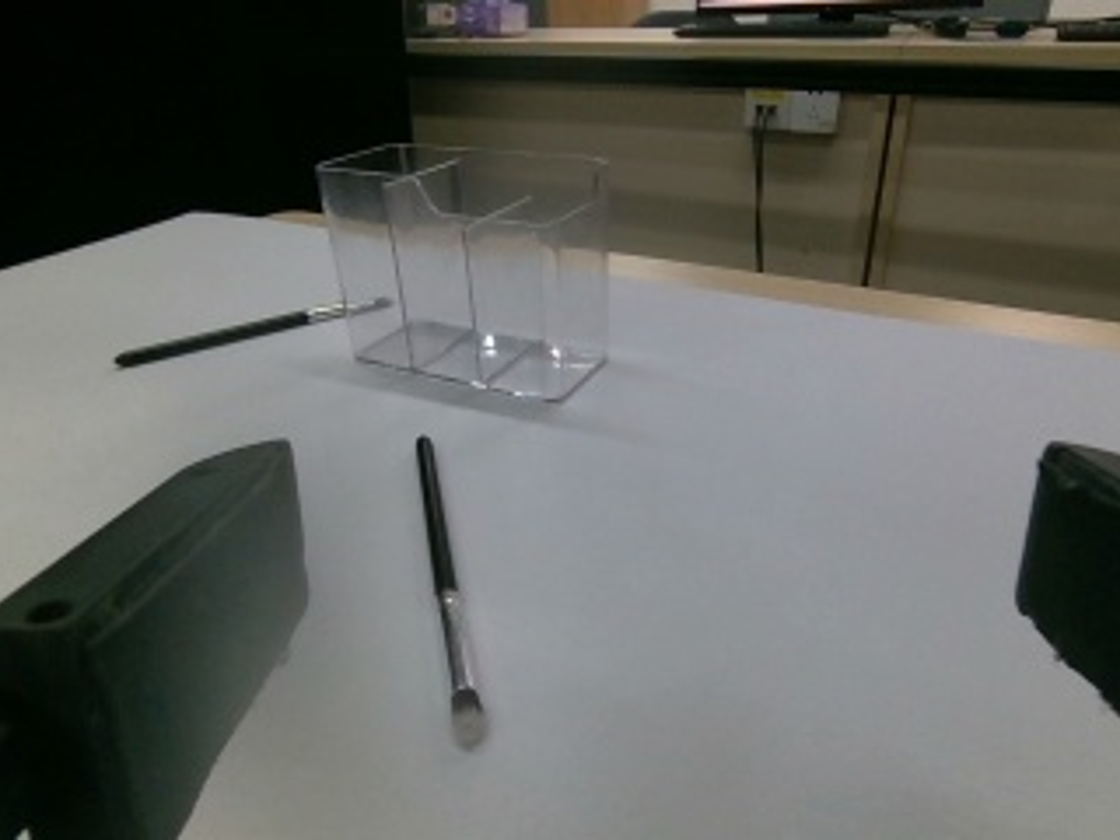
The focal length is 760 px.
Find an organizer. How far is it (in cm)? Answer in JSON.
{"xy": [467, 225], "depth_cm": 32.6}
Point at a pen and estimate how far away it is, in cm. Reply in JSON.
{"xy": [467, 715], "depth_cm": 20.1}
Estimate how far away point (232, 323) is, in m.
0.451
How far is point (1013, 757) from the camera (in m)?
0.189
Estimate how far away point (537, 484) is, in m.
0.298
